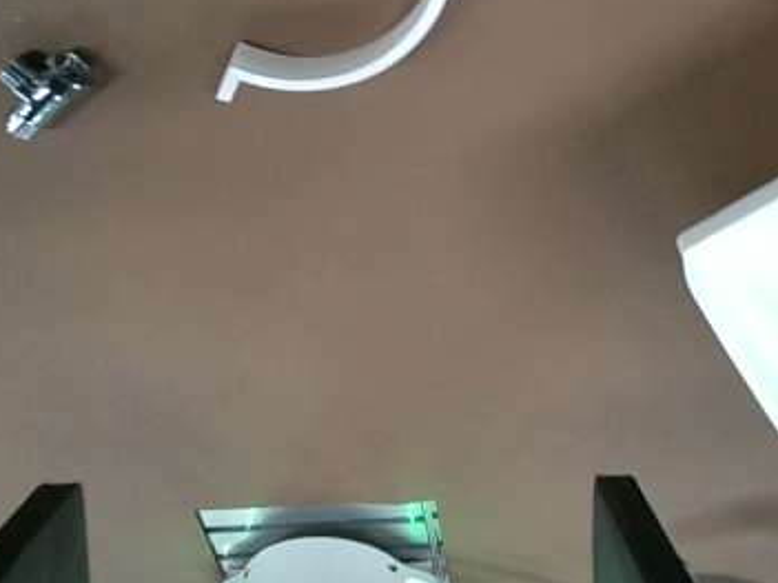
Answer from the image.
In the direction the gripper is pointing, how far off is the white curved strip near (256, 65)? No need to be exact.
30 cm

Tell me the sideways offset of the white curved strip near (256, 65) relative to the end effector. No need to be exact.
Left: 7 cm

